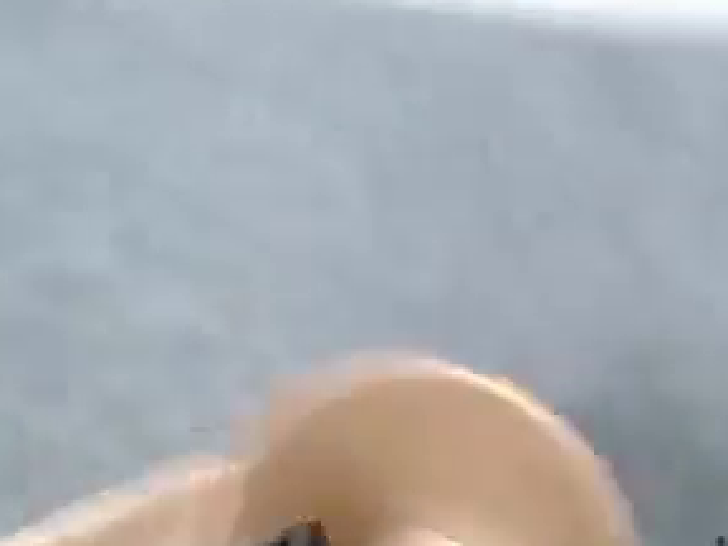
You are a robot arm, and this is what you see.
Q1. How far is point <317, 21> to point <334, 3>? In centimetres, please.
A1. About 1.2 centimetres apart.

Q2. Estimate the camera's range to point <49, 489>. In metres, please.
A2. Somewhere near 0.388 metres.

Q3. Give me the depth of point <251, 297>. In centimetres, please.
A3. Somewhere near 42.3 centimetres.

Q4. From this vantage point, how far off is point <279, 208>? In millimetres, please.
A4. Looks like 442 millimetres.

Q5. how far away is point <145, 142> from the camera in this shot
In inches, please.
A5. Somewhere near 18.0 inches.

